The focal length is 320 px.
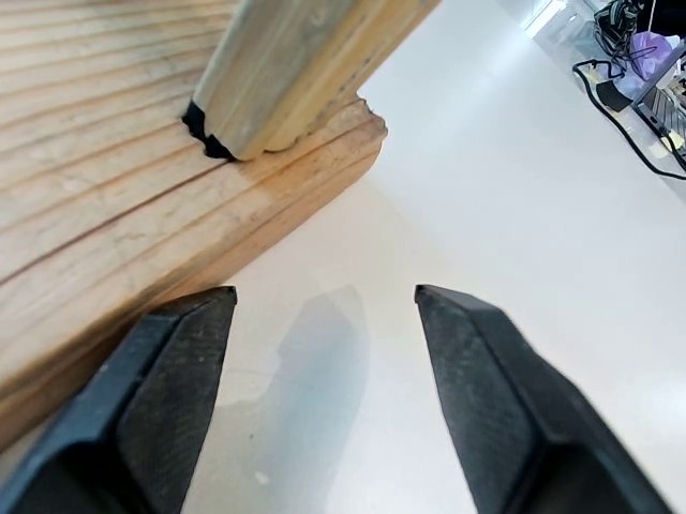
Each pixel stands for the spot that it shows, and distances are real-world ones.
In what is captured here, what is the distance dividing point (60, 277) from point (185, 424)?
0.040m

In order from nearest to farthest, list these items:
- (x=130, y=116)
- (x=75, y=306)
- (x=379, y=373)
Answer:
(x=75, y=306) → (x=130, y=116) → (x=379, y=373)

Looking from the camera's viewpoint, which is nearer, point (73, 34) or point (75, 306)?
point (75, 306)

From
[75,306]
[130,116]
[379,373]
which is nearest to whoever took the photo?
[75,306]

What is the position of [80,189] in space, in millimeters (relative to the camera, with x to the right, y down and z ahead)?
(-60, -20, 77)

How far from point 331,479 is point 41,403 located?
0.080 meters

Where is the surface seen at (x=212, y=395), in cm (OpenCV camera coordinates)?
(-3.2, 3.1, 8.3)

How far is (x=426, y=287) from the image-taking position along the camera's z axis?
0.095m

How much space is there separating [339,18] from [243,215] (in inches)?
2.04

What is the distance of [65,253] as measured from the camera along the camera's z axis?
0.069m

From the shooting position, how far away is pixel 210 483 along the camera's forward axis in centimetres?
8.9

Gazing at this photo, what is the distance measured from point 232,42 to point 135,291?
64mm

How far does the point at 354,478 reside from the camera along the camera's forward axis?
105 mm

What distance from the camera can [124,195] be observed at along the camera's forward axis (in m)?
0.080

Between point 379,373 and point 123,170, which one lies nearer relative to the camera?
point 123,170

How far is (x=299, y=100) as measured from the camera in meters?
0.085

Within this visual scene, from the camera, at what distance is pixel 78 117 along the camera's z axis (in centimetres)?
8.5

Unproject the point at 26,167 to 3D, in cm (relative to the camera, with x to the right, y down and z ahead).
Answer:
(-7.1, -2.4, 7.3)

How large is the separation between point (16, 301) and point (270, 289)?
0.229 ft

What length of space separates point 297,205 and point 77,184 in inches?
2.45

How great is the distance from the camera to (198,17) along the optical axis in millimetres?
123

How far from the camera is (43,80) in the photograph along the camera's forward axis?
0.085 m

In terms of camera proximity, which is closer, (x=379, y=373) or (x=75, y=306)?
(x=75, y=306)
